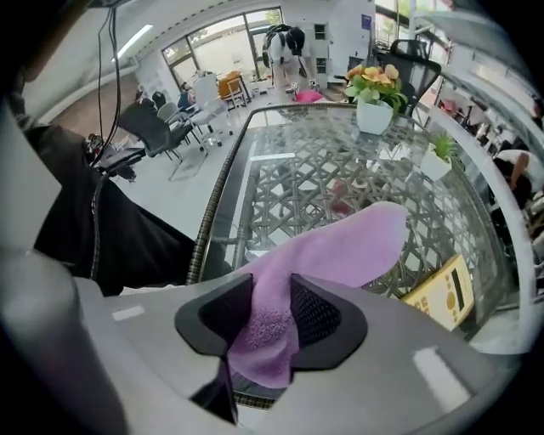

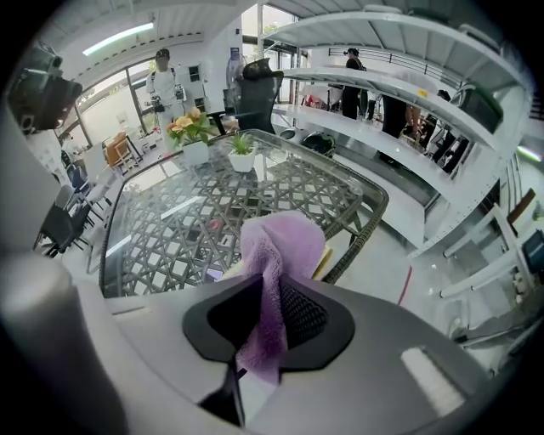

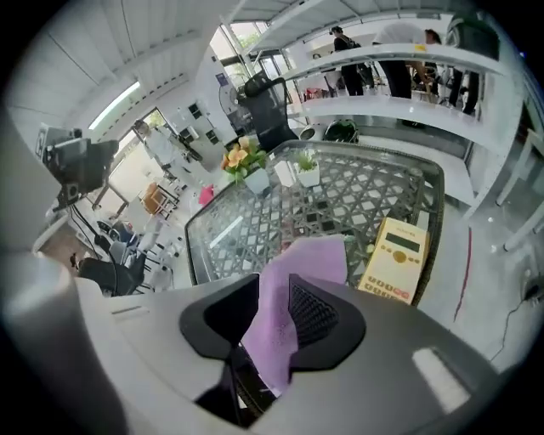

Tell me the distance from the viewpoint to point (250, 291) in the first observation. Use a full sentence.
The estimated depth of point (250, 291) in the first observation from the camera is 9.5 cm.
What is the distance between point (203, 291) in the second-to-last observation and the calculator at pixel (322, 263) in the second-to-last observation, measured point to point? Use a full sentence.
Taking depth into account, point (203, 291) in the second-to-last observation and the calculator at pixel (322, 263) in the second-to-last observation are 13.1 cm apart.
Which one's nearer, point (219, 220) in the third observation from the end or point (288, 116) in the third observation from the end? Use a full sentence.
Looking at point (219, 220) in the third observation from the end and point (288, 116) in the third observation from the end, the camera sits closer to point (219, 220) in the third observation from the end.
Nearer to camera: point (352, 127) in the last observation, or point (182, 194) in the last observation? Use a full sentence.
Of point (182, 194) in the last observation and point (352, 127) in the last observation, the one nearer the lens is point (352, 127) in the last observation.
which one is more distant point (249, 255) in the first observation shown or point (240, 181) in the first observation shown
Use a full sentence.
Between point (240, 181) in the first observation shown and point (249, 255) in the first observation shown, the one that lies farther from the camera is point (240, 181) in the first observation shown.
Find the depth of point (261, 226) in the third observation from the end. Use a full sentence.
In camera coordinates, point (261, 226) in the third observation from the end has a depth of 15.5 cm.
